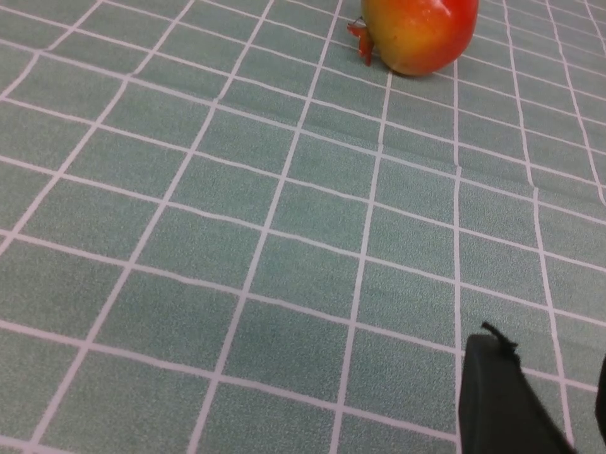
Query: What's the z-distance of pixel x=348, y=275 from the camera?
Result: roughly 25.6 cm
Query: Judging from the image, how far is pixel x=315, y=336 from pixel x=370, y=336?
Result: roughly 2.4 cm
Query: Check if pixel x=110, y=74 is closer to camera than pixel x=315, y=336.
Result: nope
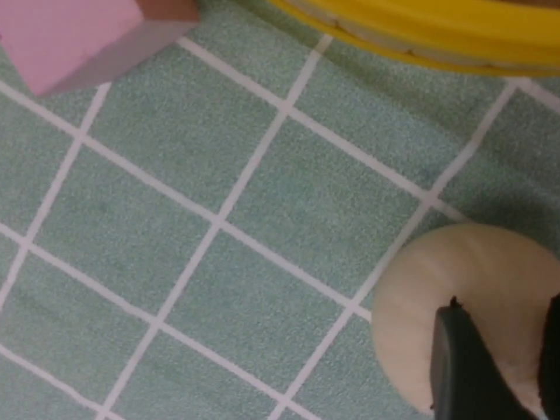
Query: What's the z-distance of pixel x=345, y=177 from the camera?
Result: roughly 15.5 cm
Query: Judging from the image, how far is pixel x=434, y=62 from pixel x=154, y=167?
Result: roughly 8.6 cm
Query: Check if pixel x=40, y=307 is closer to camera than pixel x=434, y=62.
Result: nope
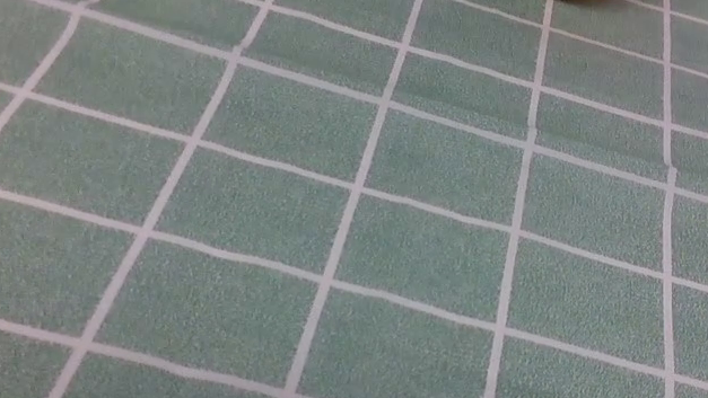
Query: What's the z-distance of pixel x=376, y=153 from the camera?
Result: roughly 30.4 cm
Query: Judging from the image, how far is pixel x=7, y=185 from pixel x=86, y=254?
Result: roughly 2.9 cm
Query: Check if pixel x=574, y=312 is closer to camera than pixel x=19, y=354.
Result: nope
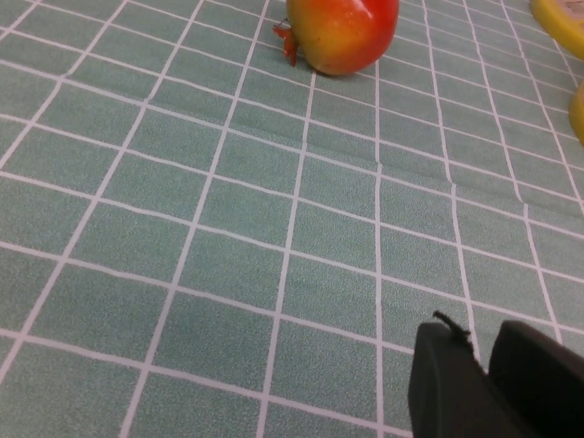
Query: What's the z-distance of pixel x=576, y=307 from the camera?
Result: roughly 30.4 cm
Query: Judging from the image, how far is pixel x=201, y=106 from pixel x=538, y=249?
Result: roughly 21.4 cm
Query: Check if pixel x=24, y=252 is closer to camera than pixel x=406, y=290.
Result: yep
